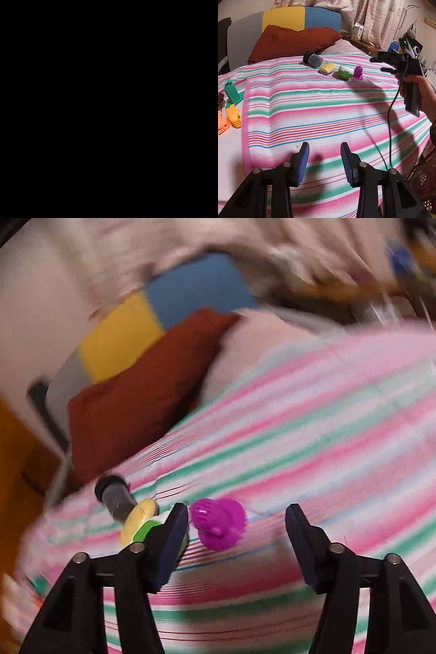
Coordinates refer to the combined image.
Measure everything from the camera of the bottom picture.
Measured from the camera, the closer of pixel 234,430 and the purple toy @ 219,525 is the purple toy @ 219,525.
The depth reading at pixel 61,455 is 128.1 centimeters.
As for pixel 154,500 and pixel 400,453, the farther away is pixel 154,500.
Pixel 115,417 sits 42.6 centimeters from the camera.
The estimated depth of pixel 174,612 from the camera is 14.0 centimeters.
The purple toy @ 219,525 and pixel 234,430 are 14.1 centimeters apart.
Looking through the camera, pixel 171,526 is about 9.1 centimeters away.
